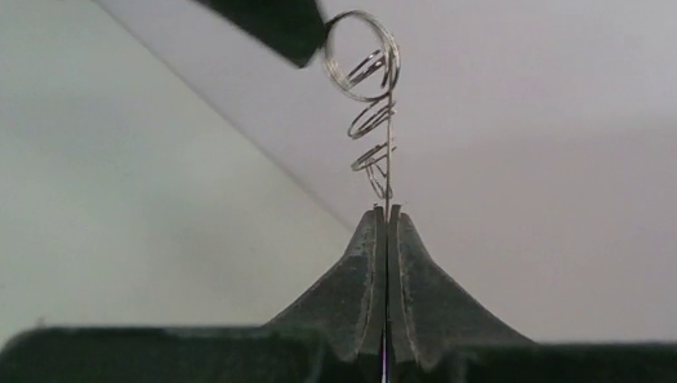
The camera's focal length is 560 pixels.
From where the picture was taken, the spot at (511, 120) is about 68 cm away.
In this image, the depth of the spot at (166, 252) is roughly 57 cm.
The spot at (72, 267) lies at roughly 50 cm from the camera.
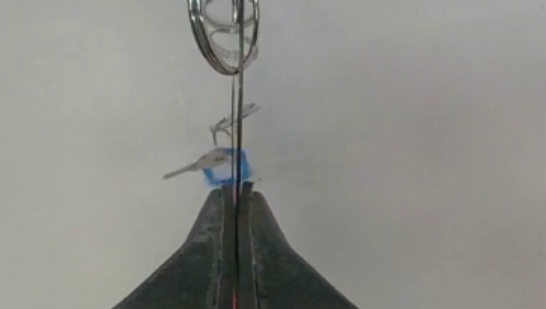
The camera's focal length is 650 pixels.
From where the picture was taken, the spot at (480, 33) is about 49 cm away.
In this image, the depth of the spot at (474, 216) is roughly 41 cm.
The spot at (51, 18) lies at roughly 35 cm from the camera.
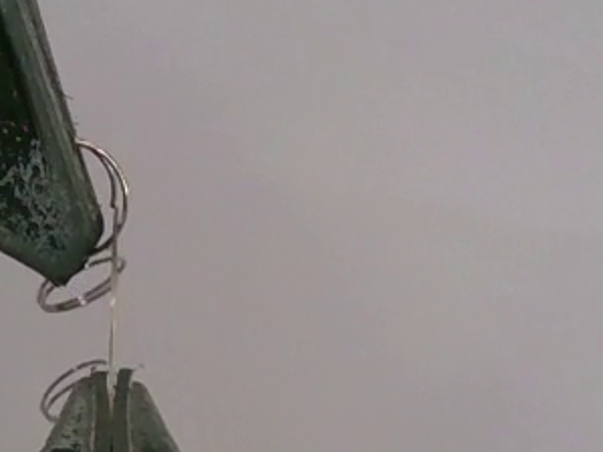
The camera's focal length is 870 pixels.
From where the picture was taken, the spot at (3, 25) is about 15 cm away.
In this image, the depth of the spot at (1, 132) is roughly 15 cm.
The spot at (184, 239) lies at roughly 80 cm from the camera.
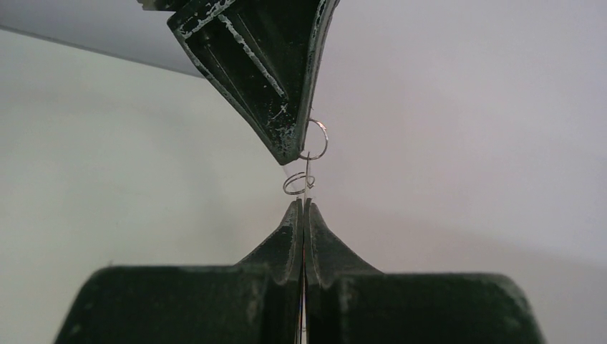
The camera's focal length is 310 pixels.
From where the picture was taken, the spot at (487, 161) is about 66 cm away.
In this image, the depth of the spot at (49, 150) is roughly 44 cm.
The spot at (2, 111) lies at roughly 42 cm from the camera.
